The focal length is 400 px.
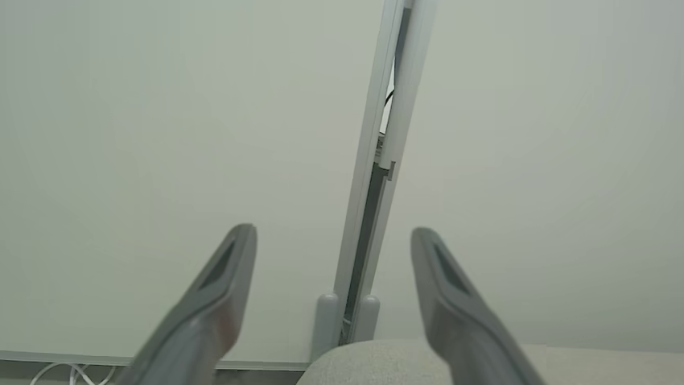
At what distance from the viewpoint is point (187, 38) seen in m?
0.573

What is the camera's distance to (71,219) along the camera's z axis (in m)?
0.619

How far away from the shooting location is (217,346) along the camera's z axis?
80 mm

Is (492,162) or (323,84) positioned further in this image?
(492,162)

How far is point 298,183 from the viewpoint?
661mm

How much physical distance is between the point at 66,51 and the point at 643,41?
0.913m

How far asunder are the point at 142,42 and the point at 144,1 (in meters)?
0.054

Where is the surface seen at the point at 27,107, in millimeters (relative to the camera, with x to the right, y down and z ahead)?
(-457, -124, 563)

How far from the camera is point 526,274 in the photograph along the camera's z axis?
0.790m

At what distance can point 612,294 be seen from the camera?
843mm

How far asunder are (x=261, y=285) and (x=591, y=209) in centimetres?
64.9

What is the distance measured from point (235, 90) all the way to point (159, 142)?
142 mm

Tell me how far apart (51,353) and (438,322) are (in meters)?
0.854

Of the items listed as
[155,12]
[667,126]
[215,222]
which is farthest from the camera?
[667,126]

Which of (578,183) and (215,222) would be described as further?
(578,183)

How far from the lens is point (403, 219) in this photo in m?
0.711

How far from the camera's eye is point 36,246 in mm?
621

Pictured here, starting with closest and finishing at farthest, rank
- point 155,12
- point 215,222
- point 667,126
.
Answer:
point 155,12 → point 215,222 → point 667,126

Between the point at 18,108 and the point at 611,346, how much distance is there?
4.100 feet

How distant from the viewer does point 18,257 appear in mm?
621

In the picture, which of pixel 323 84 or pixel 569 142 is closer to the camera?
pixel 323 84

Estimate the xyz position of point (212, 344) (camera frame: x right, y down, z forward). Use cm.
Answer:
(-2.6, 3.1, 7.8)

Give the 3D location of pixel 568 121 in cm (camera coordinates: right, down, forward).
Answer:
(39.8, -12.5, 70.0)
